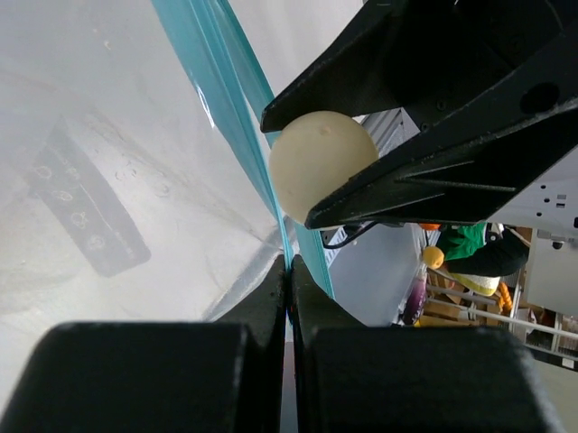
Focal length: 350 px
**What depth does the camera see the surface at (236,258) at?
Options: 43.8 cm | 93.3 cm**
43.8 cm

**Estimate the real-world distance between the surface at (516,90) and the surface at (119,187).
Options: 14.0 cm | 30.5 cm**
30.5 cm

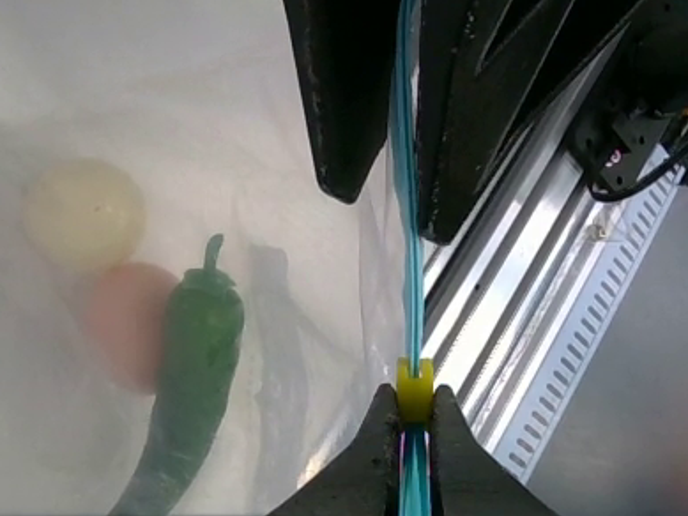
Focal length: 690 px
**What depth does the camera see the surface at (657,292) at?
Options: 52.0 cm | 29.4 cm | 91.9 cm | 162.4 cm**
52.0 cm

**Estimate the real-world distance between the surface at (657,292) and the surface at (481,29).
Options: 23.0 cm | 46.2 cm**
46.2 cm

